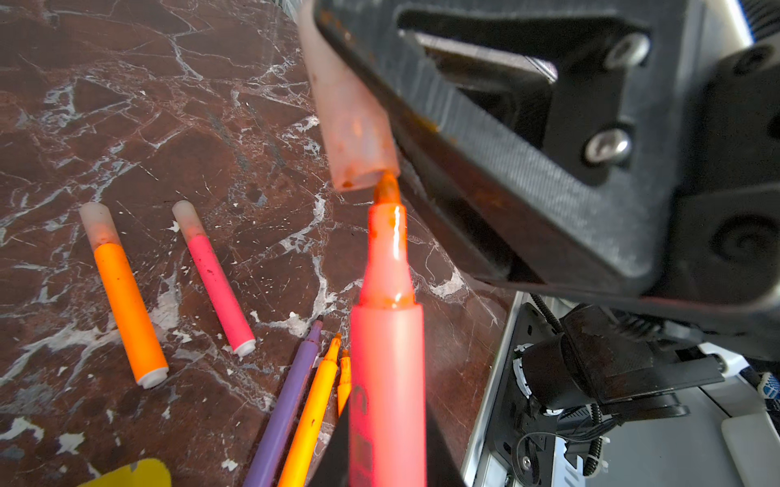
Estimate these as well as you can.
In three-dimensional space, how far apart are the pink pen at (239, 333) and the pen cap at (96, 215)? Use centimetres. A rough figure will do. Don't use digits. Thirteen centimetres.
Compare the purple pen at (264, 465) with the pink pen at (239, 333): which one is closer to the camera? The purple pen.
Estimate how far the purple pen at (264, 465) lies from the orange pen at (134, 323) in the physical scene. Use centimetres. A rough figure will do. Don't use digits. Twelve centimetres.
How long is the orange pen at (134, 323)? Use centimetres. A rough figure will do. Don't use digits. Fourteen centimetres.
